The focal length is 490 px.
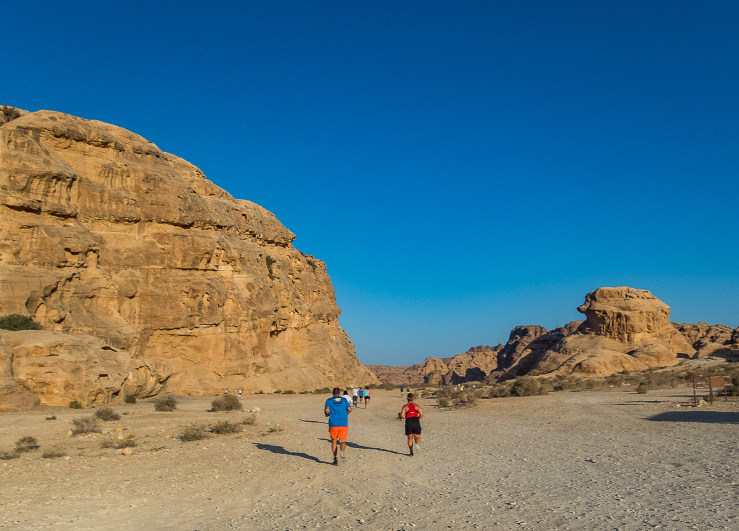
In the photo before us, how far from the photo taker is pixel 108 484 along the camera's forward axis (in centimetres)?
817

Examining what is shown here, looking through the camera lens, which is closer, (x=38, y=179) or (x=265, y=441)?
(x=265, y=441)

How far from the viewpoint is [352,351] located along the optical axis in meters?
62.6

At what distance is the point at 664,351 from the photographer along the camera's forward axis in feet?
162

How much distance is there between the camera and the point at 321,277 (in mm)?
63307

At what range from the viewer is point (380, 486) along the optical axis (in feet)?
25.4

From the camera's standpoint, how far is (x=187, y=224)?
39.1 m

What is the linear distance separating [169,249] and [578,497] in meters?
35.9

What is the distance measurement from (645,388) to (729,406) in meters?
12.5

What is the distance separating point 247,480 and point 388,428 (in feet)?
30.6

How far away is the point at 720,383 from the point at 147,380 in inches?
1010

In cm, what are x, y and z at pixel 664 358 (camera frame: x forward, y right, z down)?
(4884, 2958, 939)

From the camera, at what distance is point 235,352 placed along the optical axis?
127 ft

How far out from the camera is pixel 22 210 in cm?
2878

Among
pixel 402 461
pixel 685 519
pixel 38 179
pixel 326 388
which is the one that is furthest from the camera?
pixel 326 388

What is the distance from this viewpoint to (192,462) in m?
10.2

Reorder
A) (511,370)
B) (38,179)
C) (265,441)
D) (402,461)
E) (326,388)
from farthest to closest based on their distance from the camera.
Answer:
1. (511,370)
2. (326,388)
3. (38,179)
4. (265,441)
5. (402,461)

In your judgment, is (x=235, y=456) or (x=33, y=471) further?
(x=235, y=456)

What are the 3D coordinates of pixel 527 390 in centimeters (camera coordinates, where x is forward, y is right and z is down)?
(3121, 1014, 800)

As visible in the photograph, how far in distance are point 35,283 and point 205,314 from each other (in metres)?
12.7

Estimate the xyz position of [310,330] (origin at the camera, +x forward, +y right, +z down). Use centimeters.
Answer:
(5442, -655, 731)

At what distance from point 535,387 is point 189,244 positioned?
2745cm
